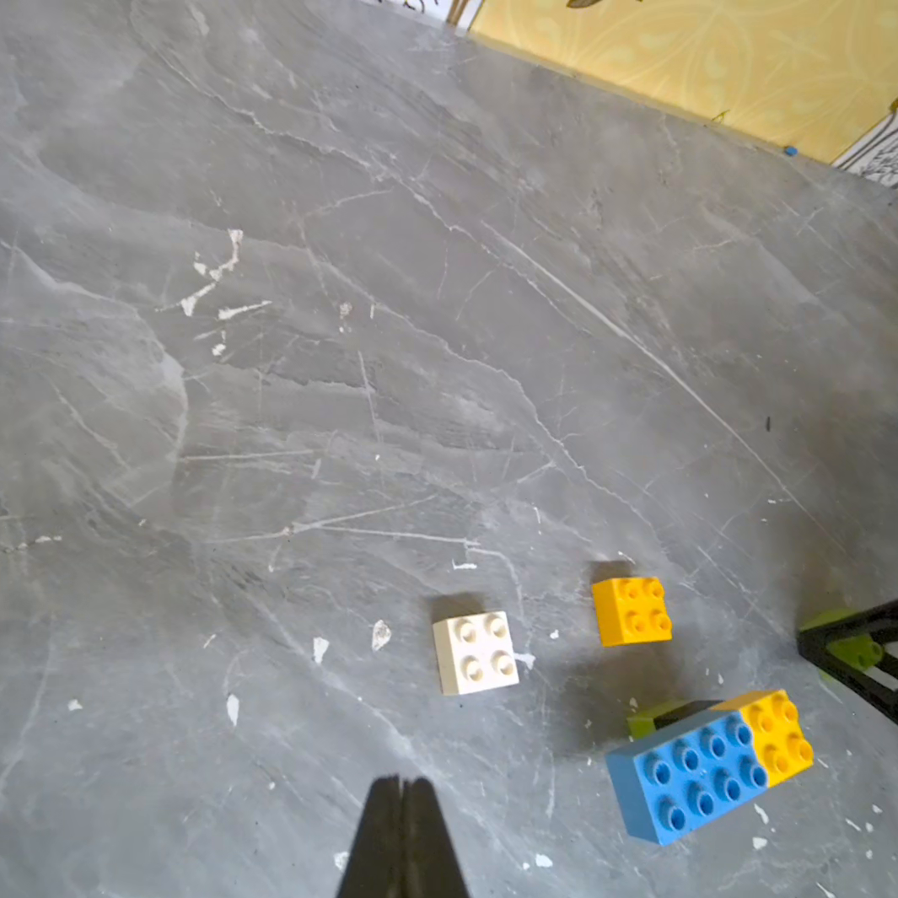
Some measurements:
On which side of the yellow square, left or right as the camera sees it, should a brace go so it doesn't tip when the gripper pulls it sideways?
A: right
B: left
Answer: B
If you faced the camera, which of your ears, left or right, would be farther from the yellow square?
A: left
B: right
Answer: B
Knock the long blue brick at pixel 687,774 into the white brick at pixel 475,653: which way does the white brick at pixel 475,653 go on camera, right or left?
A: right
B: left
Answer: B
A hand reaching in from which edge of the photo is less likely to knock the long blue brick at pixel 687,774, left or right?
A: left
B: right
Answer: A
